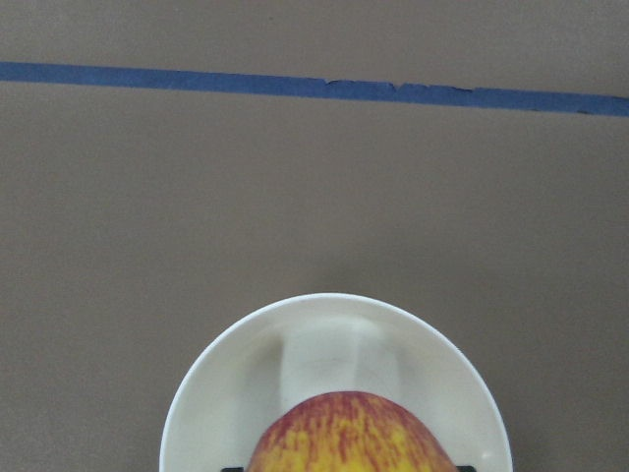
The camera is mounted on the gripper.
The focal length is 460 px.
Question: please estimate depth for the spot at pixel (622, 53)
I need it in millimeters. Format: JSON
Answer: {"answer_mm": 214}

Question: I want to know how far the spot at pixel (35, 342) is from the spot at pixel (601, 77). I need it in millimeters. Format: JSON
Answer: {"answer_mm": 294}

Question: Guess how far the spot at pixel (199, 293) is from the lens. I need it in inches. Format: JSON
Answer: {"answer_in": 8.4}

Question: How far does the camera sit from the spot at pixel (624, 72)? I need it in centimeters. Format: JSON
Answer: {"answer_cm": 21.3}

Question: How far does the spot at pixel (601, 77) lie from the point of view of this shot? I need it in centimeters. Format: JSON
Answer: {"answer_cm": 21.4}

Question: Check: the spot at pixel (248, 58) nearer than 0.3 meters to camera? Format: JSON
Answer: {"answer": true}

